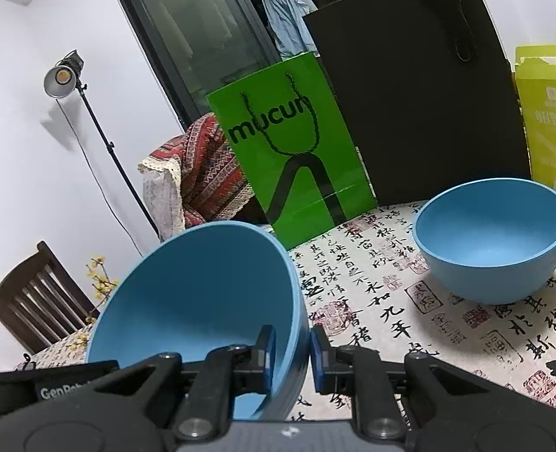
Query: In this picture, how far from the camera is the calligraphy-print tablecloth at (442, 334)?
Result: 23.9 centimeters or so.
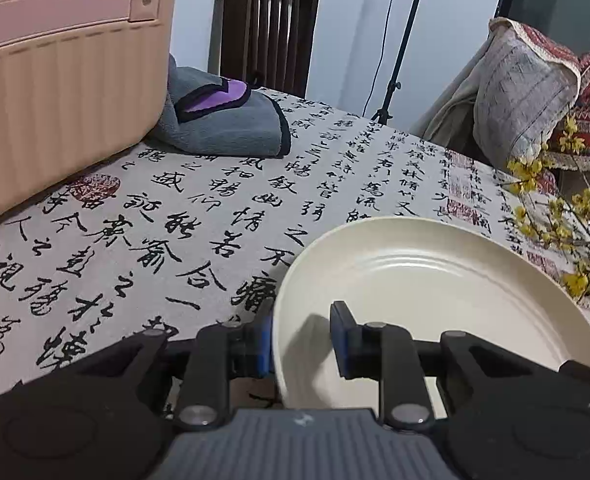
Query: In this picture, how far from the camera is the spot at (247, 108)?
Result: 35.5 centimeters or so.
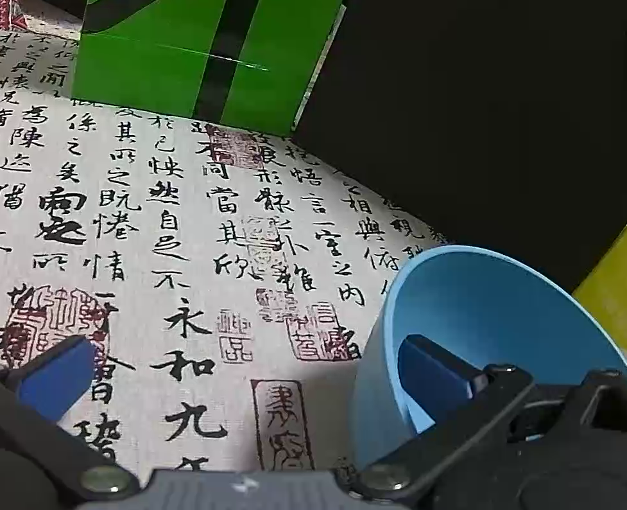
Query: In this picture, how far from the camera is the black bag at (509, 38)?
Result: 27.5 centimeters or so.
